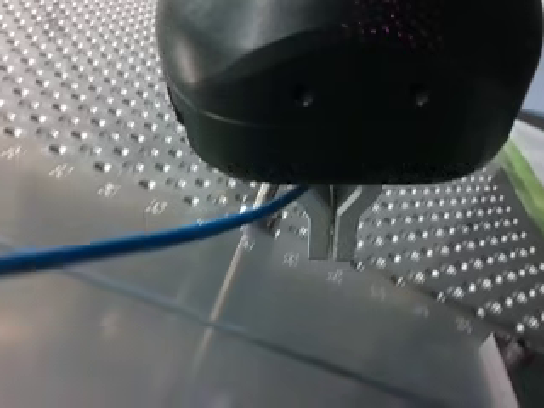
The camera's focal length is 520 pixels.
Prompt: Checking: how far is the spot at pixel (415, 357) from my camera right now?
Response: 7.4 inches

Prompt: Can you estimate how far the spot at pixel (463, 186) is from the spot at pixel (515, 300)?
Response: 5.8 inches

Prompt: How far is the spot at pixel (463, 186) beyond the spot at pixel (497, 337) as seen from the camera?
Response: 7.0 inches

